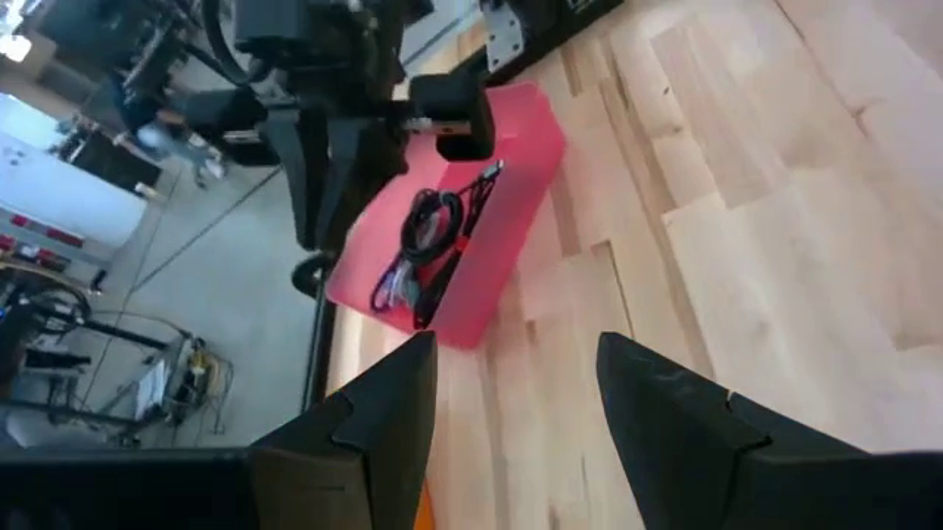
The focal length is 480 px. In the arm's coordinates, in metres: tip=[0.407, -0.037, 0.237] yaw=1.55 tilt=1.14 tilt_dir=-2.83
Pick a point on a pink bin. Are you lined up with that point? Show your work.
Pink bin: at (501, 251)
Spot straight below the gripper: (749, 521)
Offset right in the picture ≈ -0.129 m
Offset up in the picture ≈ 0.237 m
Picture right, in the arm's axes = (cos(yaw), sin(yaw)) = (cos(1.55), sin(1.55)) = (0.021, 1.000)
Picture up, in the arm's axes = (-sin(yaw), cos(yaw)) = (-1.000, 0.021)
Move = offset right × picture right + offset up × picture up = -0.129 × (0.021, 1.000) + 0.237 × (-1.000, 0.021) = (-0.240, -0.124) m
New position = tip + move = (0.407, -0.037) + (-0.240, -0.124) = (0.167, -0.161) m
Length of the move = √((-0.240)² + (-0.124)²) = 0.270 m
Lined up (within 0.02 m)? 0.270 ≥ 0.02, so no
